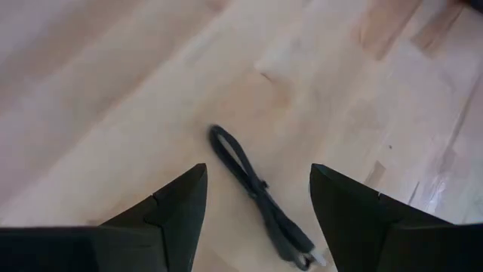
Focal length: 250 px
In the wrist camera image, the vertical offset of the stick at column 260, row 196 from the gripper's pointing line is 4 cm down.
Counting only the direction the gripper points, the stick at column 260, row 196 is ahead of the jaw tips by 4 cm.
